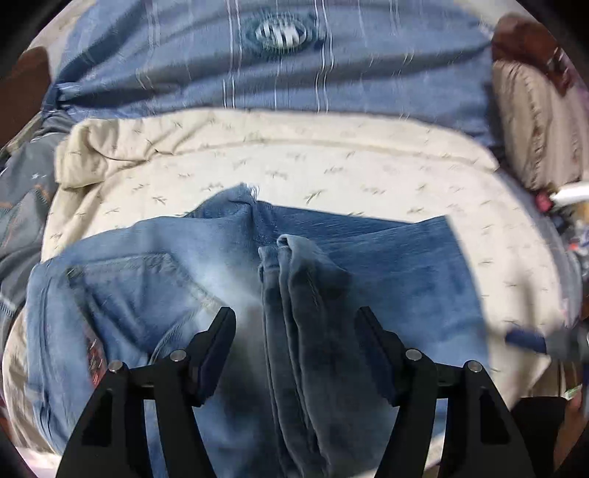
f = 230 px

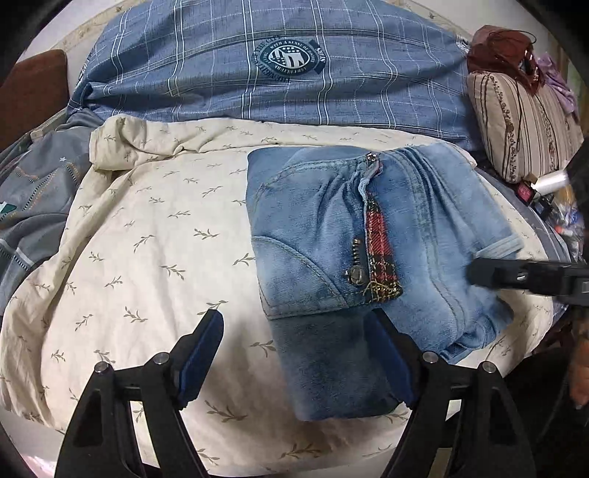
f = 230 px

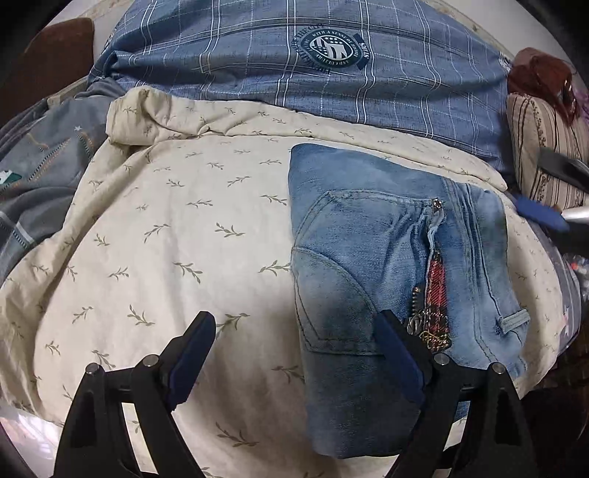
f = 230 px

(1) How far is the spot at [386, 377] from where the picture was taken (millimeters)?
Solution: The spot at [386, 377] lies at roughly 97 millimetres from the camera.
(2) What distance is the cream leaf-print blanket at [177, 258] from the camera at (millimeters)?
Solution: The cream leaf-print blanket at [177, 258] sits 162 millimetres from the camera.
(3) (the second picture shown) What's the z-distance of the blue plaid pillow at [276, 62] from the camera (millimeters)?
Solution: The blue plaid pillow at [276, 62] appears at a camera distance of 334 millimetres.
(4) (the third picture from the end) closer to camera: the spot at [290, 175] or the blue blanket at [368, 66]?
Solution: When the spot at [290, 175] and the blue blanket at [368, 66] are compared by distance to the camera, the closer is the spot at [290, 175].
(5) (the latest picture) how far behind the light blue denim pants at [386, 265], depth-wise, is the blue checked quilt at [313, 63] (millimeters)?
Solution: With the light blue denim pants at [386, 265] set to zero depth, the blue checked quilt at [313, 63] sits at 189 millimetres.
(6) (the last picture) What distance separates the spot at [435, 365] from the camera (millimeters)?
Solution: In camera coordinates, the spot at [435, 365] has a depth of 64 millimetres.
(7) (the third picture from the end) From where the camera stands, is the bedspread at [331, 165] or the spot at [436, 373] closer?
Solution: When the bedspread at [331, 165] and the spot at [436, 373] are compared by distance to the camera, the closer is the spot at [436, 373].
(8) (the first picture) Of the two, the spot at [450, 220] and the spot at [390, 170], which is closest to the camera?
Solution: When the spot at [450, 220] and the spot at [390, 170] are compared by distance to the camera, the closer is the spot at [450, 220].
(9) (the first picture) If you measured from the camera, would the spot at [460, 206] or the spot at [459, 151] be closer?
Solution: Measured from the camera, the closer of the spot at [460, 206] and the spot at [459, 151] is the spot at [460, 206].
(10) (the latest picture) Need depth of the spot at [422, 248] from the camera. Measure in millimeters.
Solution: The depth of the spot at [422, 248] is 124 millimetres.
